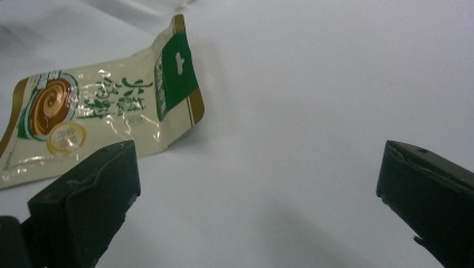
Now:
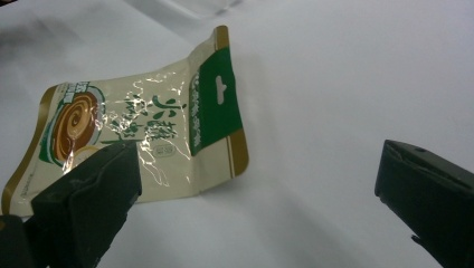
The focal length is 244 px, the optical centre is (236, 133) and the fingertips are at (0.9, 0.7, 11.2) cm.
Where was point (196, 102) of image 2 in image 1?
[161, 78]
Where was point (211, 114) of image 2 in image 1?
[173, 83]
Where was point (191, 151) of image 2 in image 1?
[159, 117]
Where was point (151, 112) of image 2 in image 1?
[121, 91]
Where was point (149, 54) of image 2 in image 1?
[115, 46]
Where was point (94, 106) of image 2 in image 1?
[68, 89]
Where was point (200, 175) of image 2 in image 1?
[167, 133]
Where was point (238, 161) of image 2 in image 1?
[196, 111]
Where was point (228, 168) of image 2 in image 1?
[189, 119]
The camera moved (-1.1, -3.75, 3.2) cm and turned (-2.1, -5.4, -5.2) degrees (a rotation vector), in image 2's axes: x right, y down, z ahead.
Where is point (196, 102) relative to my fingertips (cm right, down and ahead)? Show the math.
Match in image 1: (161, 78)
Lens distortion: small
Corrected for the turn = (161, 78) rotated by (2.1, 5.4, 5.2) degrees = (190, 64)
Disparity in y = 64 - 102 = -38 px
Pixels from centre = 64 - 133 = -69 px
Depth = (focal length * move down - pixels from centre * move ahead) / disparity = (244 * (-3.75) - (-69) * 3.2) / (-38) = (-915 - (-220.8)) / (-38) = -694.2 / (-38) = 18.3 cm
Right of the camera = (x - centre x) * depth / focal length = (196 - 236) * 18.3 / 244 = -3.0 cm
Down from the camera = (y - centre y) * depth / focal length = (102 - 133) * 18.3 / 244 = -2.3 cm
From the fingertips = (right, down, depth) - fingertips = (-3.0, -2.3, 18.3) - (0.9, 0.7, 11.2) = (-3.9, -3.0, 7.1) cm
Is that point where the fingertips would close? no
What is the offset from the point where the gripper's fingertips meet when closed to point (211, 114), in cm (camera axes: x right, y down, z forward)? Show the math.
Match in image 1: (173, 83)
Lens distortion: small
Corrected for the turn = (173, 83) rotated by (2.1, 5.4, 5.2) degrees = (202, 70)
Disparity in y = 70 - 114 = -44 px
Pixels from centre = 70 - 133 = -63 px
Depth = (focal length * move down - pixels from centre * move ahead) / disparity = (244 * (-3.75) - (-63) * 3.2) / (-44) = (-915 - (-201.6)) / (-44) = -713.4 / (-44) = 16.2 cm
Right of the camera = (x - centre x) * depth / focal length = (211 - 236) * 16.2 / 244 = -1.7 cm
Down from the camera = (y - centre y) * depth / focal length = (114 - 133) * 16.2 / 244 = -1.3 cm
From the fingertips = (right, down, depth) - fingertips = (-1.7, -1.3, 16.2) - (0.9, 0.7, 11.2) = (-2.6, -2.0, 5.0) cm
Is that point where the fingertips would close? no
